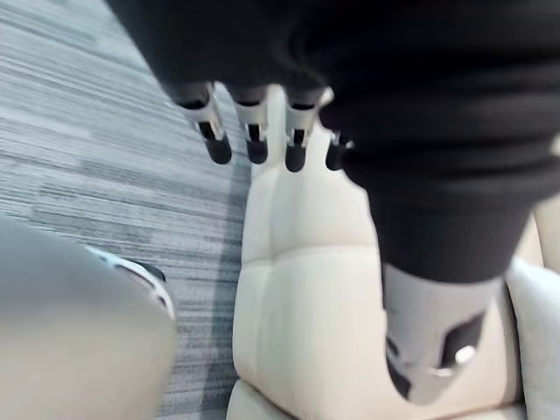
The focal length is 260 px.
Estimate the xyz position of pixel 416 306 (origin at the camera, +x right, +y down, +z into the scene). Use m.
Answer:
(0.030, 0.021, 0.062)

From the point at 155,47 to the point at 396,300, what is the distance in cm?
9.3

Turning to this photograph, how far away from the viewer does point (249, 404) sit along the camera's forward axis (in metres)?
0.470

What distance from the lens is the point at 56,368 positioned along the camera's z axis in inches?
3.33

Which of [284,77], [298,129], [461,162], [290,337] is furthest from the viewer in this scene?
[290,337]

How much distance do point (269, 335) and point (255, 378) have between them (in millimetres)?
96

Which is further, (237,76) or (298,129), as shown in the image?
(298,129)

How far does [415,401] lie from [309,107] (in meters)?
0.128

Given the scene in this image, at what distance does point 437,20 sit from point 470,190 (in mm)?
27

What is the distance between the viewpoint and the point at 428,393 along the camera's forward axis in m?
0.076

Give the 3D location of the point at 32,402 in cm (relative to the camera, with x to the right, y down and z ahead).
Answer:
(-7.6, 5.5, 7.7)

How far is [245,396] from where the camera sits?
49.5 centimetres

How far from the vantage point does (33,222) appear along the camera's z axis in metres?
0.481

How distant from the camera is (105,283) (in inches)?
4.33

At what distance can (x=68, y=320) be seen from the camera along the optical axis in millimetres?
94

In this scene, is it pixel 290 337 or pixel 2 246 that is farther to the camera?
pixel 290 337

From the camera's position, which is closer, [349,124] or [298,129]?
[349,124]

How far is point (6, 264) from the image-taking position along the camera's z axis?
3.66 inches

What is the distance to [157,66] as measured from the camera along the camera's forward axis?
8.0 cm

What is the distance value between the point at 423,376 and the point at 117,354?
0.107 metres

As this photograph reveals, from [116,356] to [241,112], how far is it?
127 millimetres

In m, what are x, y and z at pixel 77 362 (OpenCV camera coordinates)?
(-0.072, 0.049, 0.090)

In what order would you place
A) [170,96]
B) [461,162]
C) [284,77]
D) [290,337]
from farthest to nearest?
[290,337] → [170,96] → [284,77] → [461,162]
